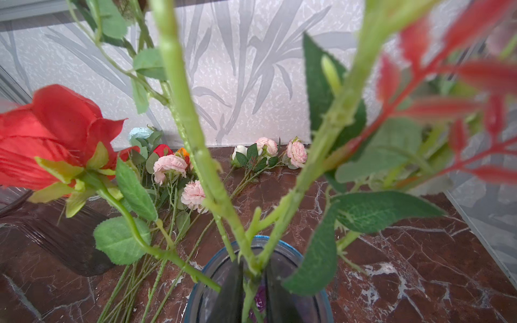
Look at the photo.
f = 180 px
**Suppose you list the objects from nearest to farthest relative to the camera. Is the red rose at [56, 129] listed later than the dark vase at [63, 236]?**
no

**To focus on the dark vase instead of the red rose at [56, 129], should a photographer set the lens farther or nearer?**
farther

